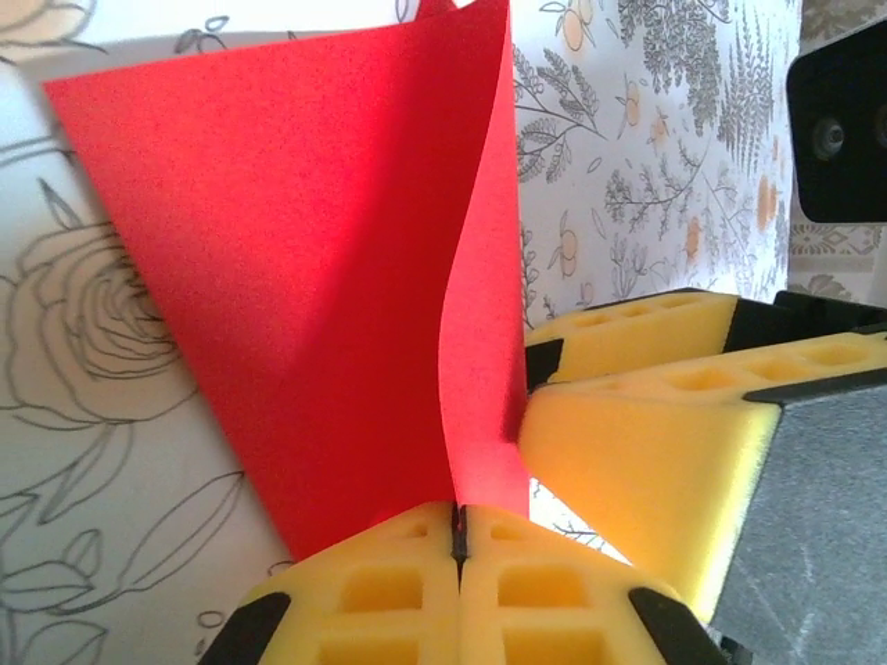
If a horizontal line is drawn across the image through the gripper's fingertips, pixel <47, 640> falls below it.
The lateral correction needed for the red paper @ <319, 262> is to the left.
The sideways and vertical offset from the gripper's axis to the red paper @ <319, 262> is 22 millimetres left and 45 millimetres up.
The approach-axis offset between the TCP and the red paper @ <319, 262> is 12 millimetres.
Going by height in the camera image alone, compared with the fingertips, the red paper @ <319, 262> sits higher.
